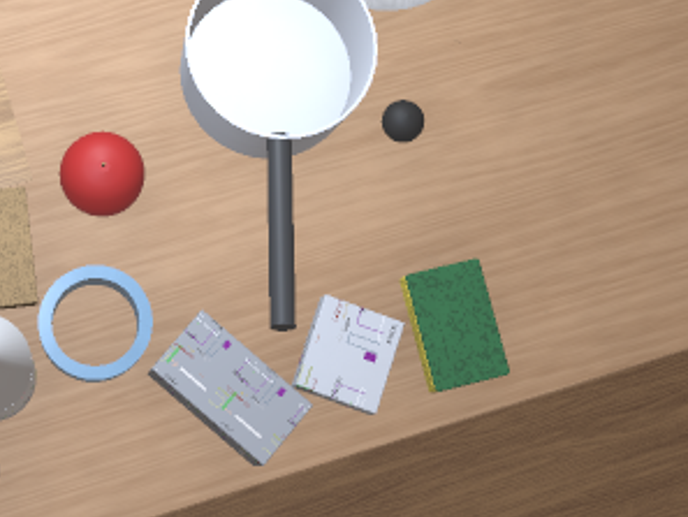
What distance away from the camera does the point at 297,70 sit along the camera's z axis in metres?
1.324

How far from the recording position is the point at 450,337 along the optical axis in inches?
50.76

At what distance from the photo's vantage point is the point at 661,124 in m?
1.391

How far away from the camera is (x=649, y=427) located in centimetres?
232.9

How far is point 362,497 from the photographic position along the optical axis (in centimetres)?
222.3

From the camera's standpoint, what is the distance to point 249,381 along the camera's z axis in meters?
1.204

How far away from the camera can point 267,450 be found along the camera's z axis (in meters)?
1.199
